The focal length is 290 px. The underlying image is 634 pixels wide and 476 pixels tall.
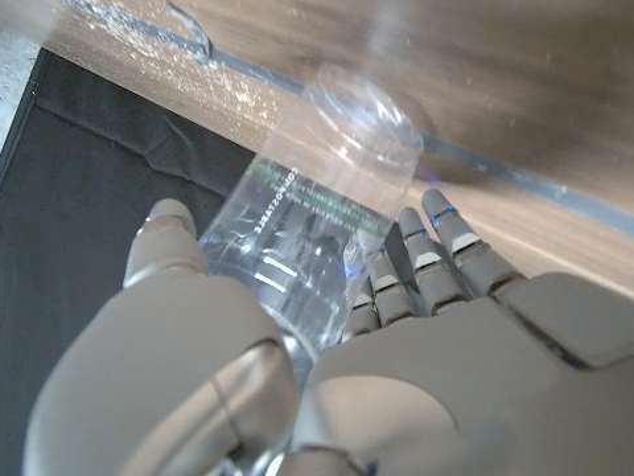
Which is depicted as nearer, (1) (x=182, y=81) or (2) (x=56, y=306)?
(1) (x=182, y=81)

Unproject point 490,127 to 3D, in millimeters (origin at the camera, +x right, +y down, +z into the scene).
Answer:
(67, -39, 107)

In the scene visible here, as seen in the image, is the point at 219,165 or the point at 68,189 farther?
the point at 68,189

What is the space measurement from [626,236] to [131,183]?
70.5 cm

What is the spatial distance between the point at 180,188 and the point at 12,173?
48.0 cm

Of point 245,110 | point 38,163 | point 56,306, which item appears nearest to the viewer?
point 245,110

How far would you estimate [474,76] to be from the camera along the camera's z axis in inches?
3.50

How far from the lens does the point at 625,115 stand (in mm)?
71

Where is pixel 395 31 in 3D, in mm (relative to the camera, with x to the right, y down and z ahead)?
(25, -60, 91)

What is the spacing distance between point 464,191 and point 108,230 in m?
0.661

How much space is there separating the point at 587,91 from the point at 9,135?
1051 millimetres

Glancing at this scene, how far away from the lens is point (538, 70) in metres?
0.074

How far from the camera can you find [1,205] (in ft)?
2.483

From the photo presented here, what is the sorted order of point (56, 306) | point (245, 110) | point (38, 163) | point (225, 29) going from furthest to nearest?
point (38, 163)
point (56, 306)
point (245, 110)
point (225, 29)

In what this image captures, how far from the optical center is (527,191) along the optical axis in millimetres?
132

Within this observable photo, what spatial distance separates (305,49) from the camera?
0.421 ft

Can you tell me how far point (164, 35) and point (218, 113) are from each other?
0.488 feet

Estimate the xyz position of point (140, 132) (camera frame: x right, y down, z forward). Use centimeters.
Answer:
(-33.7, -18.7, 62.2)

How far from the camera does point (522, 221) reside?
170 millimetres

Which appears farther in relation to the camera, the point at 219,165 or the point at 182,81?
the point at 219,165

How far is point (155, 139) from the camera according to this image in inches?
23.82

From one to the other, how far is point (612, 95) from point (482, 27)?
0.037 m

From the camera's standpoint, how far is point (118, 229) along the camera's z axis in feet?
2.003
